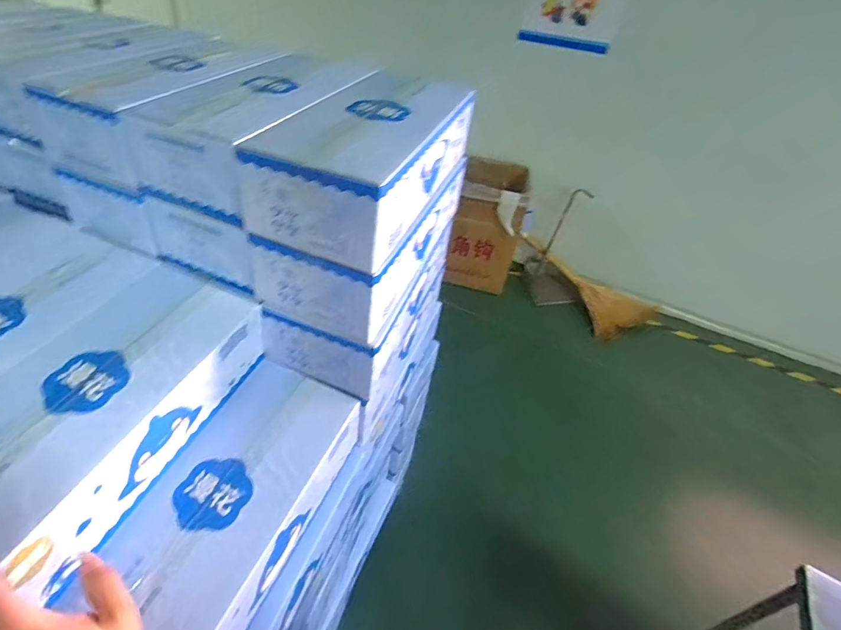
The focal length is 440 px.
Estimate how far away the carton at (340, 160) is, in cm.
64.0
